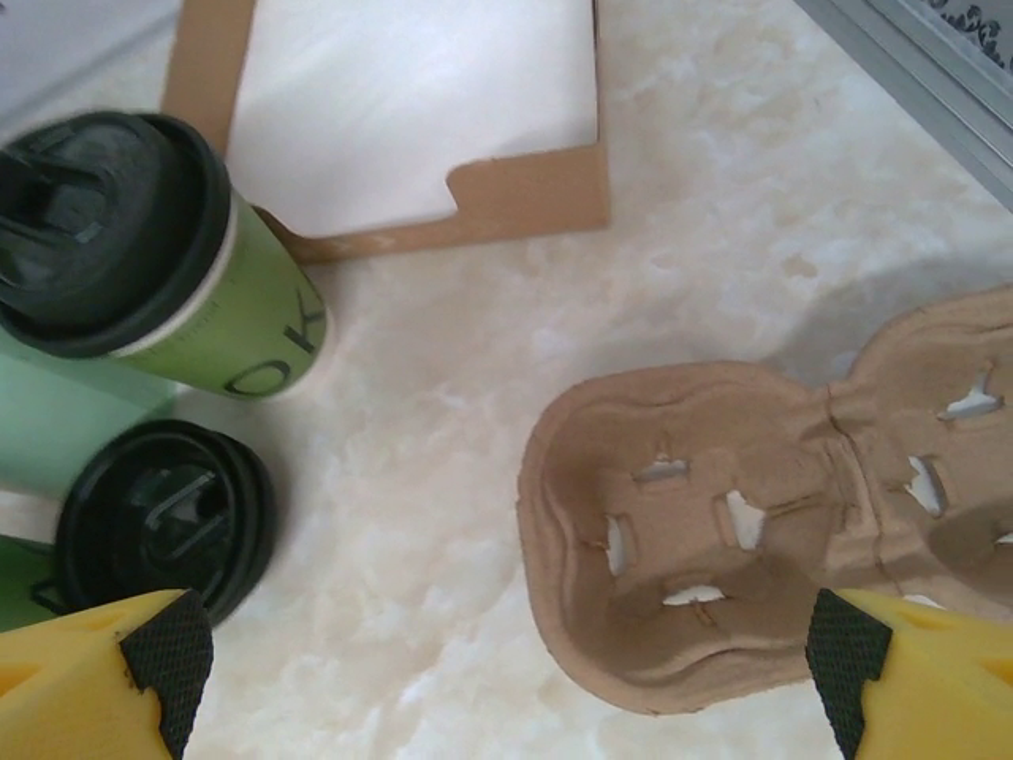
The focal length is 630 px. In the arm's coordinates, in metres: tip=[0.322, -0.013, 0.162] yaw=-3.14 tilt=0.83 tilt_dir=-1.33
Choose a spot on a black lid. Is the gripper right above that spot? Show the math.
Black lid: pixel (114, 198)
Spot straight below the gripper: (596, 616)
Offset right in the image ≈ -0.131 m
Offset up in the image ≈ 0.119 m
Image right, in the arm's axes = (cos(yaw), sin(yaw)) = (cos(-3.14), sin(-3.14)) = (-1.000, -0.002)
Image up, in the arm's axes = (-sin(yaw), cos(yaw)) = (0.002, -1.000)
Move = offset right × image right + offset up × image up = -0.131 × (-1.000, -0.002) + 0.119 × (0.002, -1.000) = (0.131, -0.119) m
Target = tip + move = (0.322, -0.013) + (0.131, -0.119) = (0.453, -0.132) m
Distance to move = √(0.131² + (-0.119)²) = 0.177 m
Lined up (within 0.02 m)? 0.177 ≥ 0.02, so no
